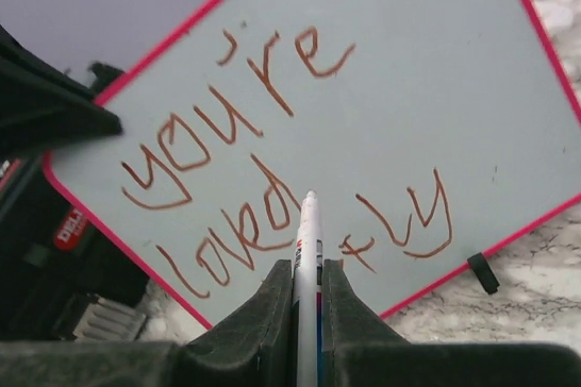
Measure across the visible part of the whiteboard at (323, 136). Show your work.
Physical size ~ 34.8 cm
Edges: (128, 253), (533, 12)
Size in the image = sqrt((533 - 128)**2 + (253 - 12)**2) = 471 px
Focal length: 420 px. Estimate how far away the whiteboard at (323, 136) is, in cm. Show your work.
Distance = focal length * physical size / size in the image = 420 * 34.8 / 471 = 31.0 cm
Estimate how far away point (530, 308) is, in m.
0.330
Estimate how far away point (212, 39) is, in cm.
27.6
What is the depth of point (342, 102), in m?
0.295
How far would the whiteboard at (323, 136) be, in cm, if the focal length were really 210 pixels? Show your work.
Distance = focal length * physical size / size in the image = 210 * 34.8 / 471 = 15.5 cm
